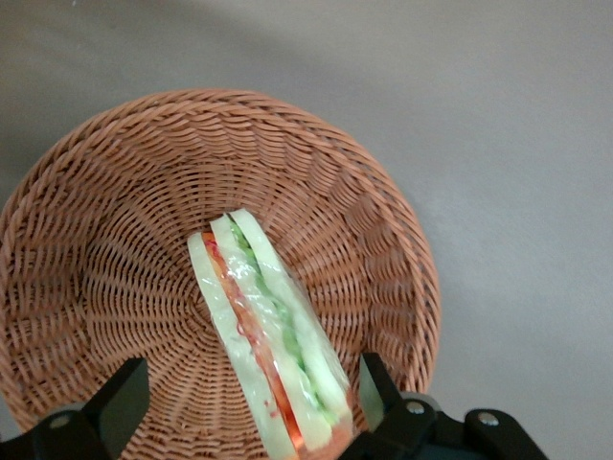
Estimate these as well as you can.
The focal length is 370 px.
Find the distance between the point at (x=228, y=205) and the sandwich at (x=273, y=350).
12.2 cm
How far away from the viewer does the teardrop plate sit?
This photo doesn't show any teardrop plate.
